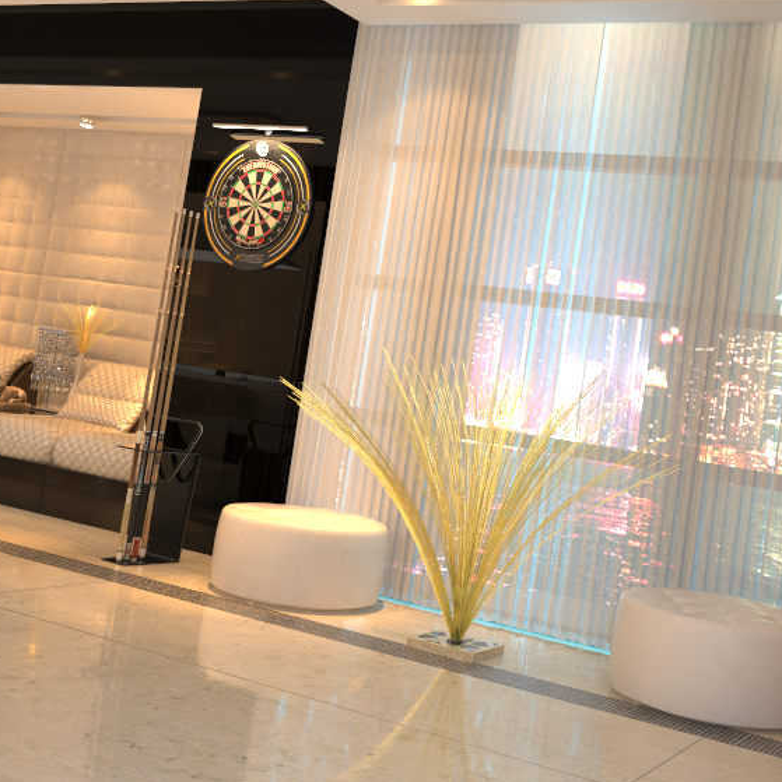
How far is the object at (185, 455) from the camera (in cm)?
573.5
